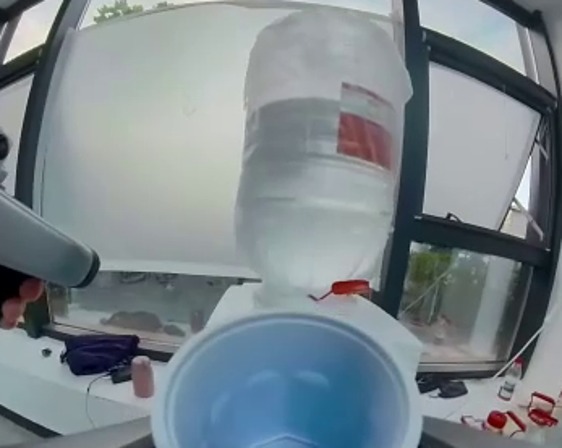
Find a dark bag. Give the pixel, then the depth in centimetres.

(102, 353), 74.0 cm

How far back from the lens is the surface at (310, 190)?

roughly 30.0 cm

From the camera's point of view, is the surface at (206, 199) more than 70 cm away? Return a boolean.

true

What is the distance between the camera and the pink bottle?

roughly 64.6 cm

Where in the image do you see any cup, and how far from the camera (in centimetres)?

(284, 426), 8.8 cm

